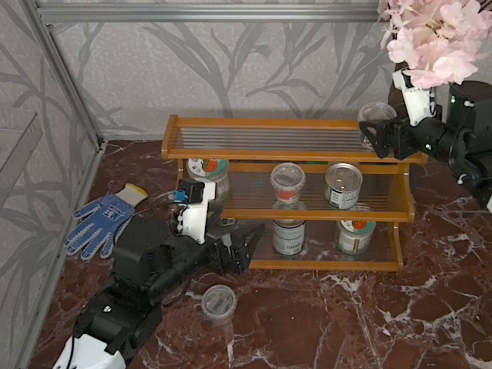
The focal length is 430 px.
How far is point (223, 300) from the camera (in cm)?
86.6
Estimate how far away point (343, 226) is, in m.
0.92
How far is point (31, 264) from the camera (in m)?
0.98
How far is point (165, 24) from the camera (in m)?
1.01
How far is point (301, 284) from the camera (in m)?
0.95
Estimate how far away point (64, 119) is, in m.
1.13
